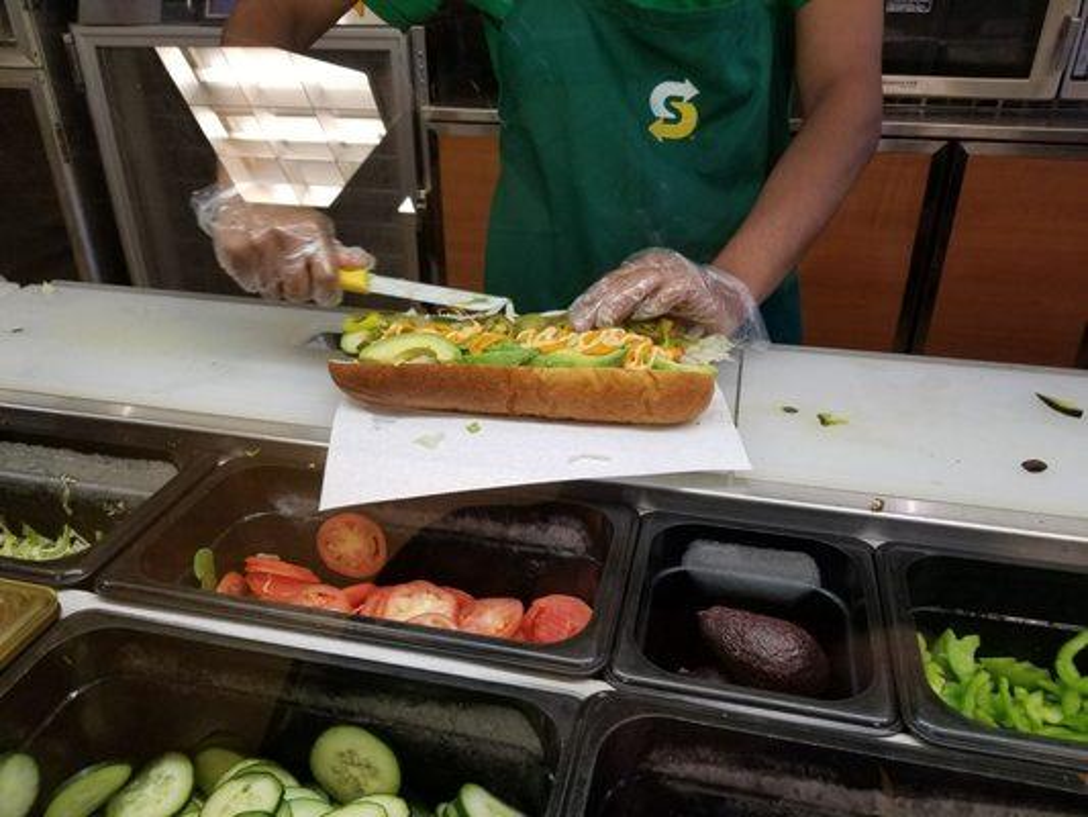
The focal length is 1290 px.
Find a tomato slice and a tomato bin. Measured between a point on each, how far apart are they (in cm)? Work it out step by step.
Tomato slice: at (419, 601), depth ≈ 81.6 cm
Tomato bin: at (397, 566), depth ≈ 88.7 cm
Gap in the image plane ≈ 2.6 cm
Depth gap = 88.7 − 81.6 = 7.1 cm
Straight-line distance = √(gap in the image plane² + depth gap²) = √(2.6² + 7.1²) = 7.6 cm
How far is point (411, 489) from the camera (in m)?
0.85
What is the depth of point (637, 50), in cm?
110.5
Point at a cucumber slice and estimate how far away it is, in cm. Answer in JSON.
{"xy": [354, 764], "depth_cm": 74.1}
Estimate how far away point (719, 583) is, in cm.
83.1
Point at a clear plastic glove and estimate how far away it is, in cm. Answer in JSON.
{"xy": [672, 297], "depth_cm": 96.5}
